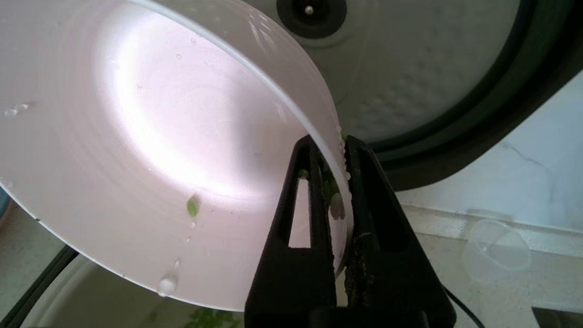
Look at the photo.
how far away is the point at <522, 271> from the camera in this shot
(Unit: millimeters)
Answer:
509 mm
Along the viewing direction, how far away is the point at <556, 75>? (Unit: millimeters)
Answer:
158 mm
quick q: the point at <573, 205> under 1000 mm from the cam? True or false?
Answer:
true
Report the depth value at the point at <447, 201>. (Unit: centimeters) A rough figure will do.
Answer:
50 cm
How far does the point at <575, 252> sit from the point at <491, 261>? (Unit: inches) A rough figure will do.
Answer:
6 in
